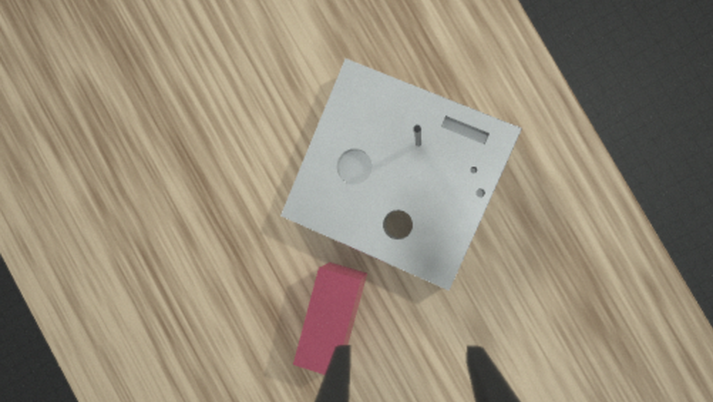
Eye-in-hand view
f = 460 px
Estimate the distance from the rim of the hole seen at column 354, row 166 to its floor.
1.0 centimeters
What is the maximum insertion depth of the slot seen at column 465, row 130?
1.1 centimeters
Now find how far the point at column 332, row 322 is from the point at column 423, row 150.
15.1 centimeters
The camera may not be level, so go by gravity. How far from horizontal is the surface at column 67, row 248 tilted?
0 degrees
